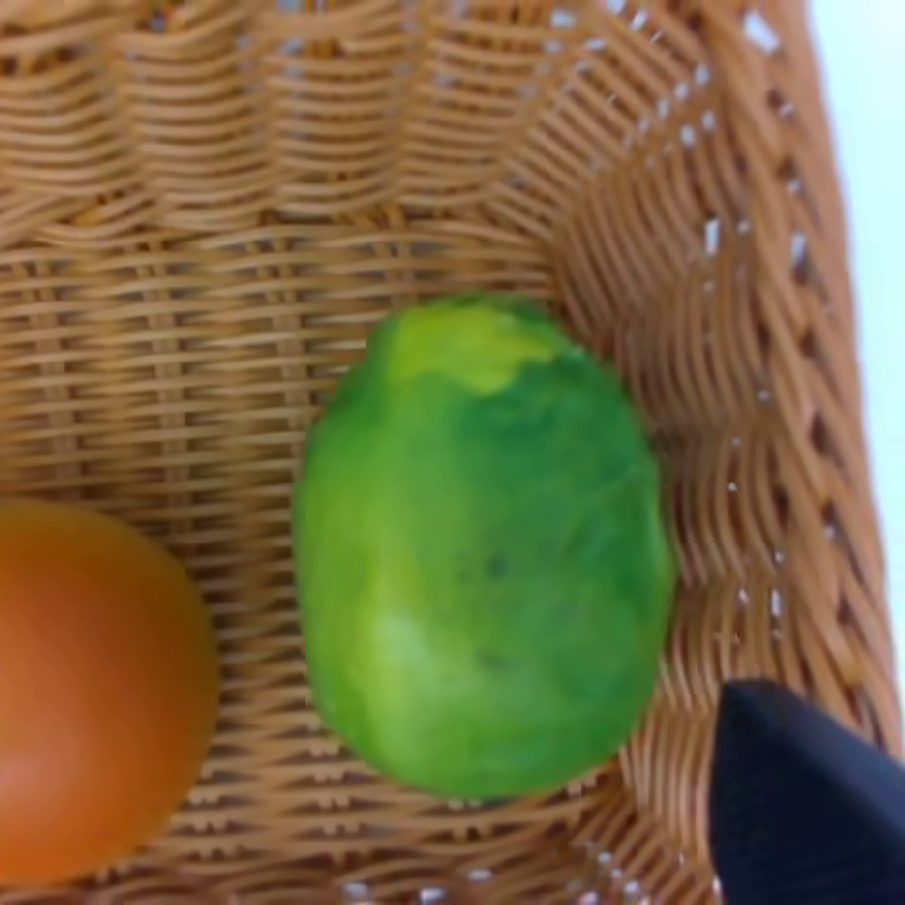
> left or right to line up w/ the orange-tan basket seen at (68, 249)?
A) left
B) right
A) left
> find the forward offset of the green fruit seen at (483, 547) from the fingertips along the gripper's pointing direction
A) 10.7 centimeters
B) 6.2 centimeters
B) 6.2 centimeters
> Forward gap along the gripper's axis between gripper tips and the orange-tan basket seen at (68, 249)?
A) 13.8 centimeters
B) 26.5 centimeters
A) 13.8 centimeters
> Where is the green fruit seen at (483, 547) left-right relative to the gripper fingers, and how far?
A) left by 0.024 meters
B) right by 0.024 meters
B) right by 0.024 meters
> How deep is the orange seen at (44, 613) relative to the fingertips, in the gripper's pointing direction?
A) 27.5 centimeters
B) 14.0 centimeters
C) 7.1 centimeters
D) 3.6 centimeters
C) 7.1 centimeters
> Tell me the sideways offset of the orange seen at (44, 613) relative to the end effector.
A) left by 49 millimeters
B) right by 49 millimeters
A) left by 49 millimeters
